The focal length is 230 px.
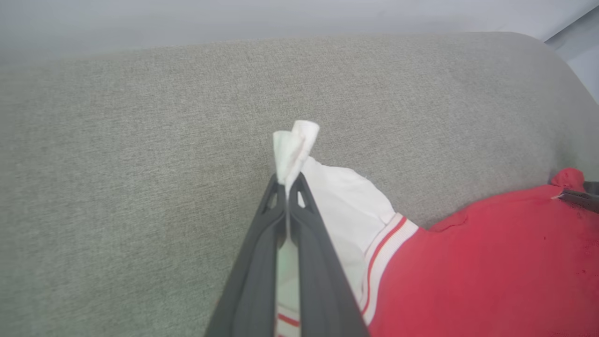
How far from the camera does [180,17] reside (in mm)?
342

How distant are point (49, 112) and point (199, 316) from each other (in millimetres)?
192

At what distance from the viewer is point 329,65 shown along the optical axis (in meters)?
0.248

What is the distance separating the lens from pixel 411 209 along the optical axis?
19.5 centimetres

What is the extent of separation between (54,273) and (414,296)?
23.5cm

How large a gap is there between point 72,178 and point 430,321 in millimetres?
270

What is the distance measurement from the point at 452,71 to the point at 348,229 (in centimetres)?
26.2

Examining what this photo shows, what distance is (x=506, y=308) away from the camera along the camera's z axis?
175mm

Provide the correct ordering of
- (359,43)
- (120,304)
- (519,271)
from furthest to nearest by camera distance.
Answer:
(359,43) > (519,271) > (120,304)

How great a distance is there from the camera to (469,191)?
0.217 m

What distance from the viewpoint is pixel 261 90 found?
21.5 cm

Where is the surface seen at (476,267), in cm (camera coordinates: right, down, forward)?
(14.8, 9.0, 18.3)

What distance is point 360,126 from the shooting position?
21.7 cm

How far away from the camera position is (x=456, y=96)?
0.268 metres

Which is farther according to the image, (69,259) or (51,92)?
(51,92)

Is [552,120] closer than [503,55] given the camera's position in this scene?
Yes

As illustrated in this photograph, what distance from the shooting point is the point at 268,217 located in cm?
7.8

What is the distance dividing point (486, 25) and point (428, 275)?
2.506 ft

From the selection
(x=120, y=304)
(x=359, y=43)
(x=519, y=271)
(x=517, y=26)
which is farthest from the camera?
(x=517, y=26)

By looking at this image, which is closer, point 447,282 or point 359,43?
point 447,282

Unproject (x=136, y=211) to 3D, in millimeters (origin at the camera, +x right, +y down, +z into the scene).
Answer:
(-109, 35, 152)

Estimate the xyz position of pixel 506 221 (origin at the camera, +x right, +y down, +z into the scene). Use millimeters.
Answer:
(198, 59, 209)
